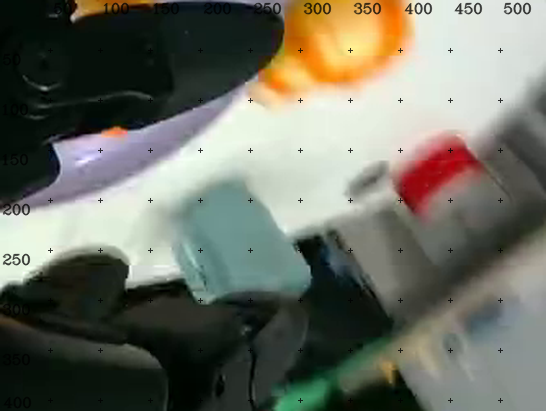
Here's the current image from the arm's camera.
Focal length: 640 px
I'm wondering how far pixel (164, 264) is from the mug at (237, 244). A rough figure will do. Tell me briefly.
Best guess: 12 centimeters.

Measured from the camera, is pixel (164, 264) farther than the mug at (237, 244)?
yes

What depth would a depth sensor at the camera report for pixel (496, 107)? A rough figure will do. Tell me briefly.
73 centimeters or so.

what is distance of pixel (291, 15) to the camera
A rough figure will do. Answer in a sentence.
That's 36 centimeters.

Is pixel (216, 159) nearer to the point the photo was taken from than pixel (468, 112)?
yes

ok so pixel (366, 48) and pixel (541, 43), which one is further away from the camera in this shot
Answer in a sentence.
Pixel (541, 43) is further away.

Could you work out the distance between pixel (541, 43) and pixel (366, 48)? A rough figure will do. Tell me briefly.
About 34 centimeters, straight-line.

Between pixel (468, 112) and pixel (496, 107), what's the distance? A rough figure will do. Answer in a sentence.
They're about 6 centimeters apart.

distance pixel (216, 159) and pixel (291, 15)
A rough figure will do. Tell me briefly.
Estimated: 14 centimeters.

